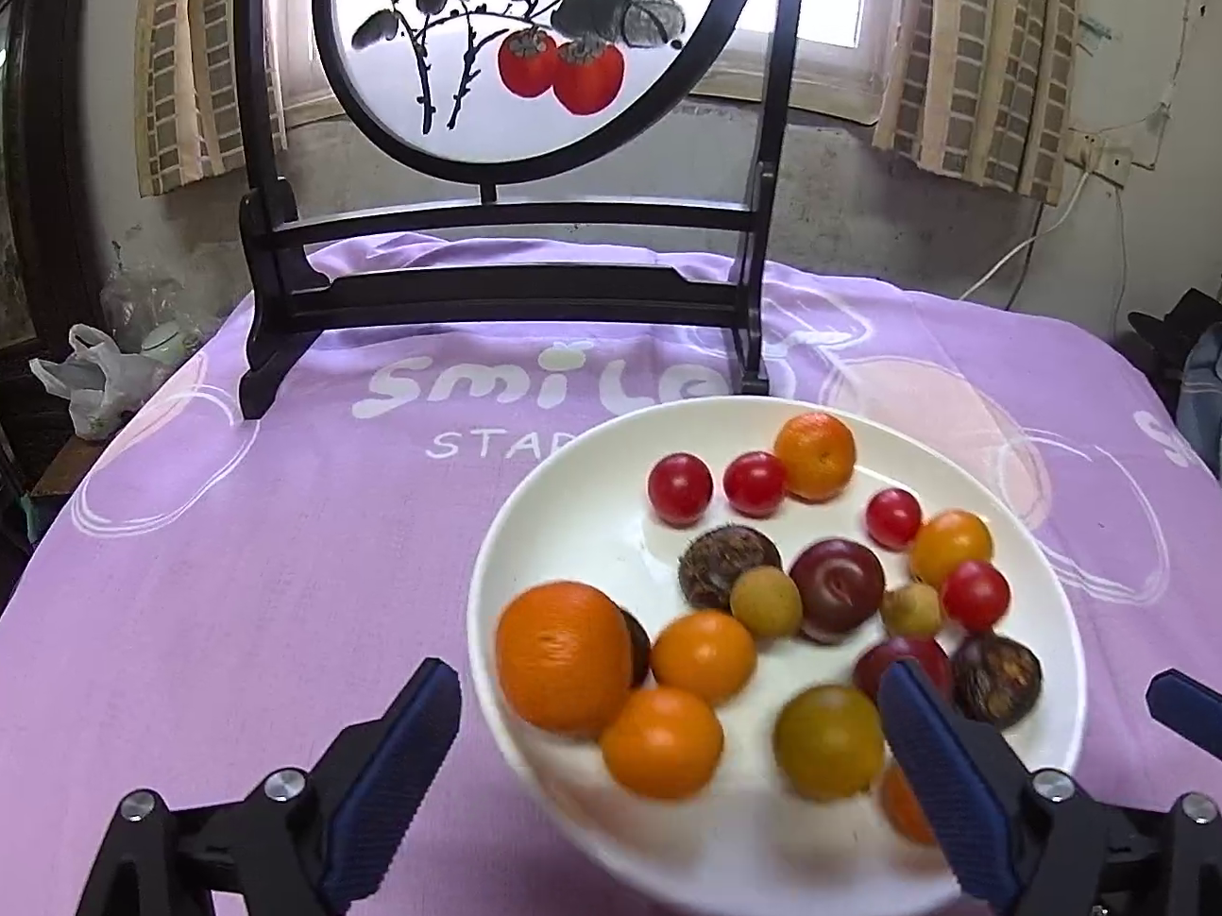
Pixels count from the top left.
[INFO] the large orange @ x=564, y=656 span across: 4.3 centimetres
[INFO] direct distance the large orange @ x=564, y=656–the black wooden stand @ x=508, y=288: 28.8 centimetres
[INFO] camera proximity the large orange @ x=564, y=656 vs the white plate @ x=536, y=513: the large orange
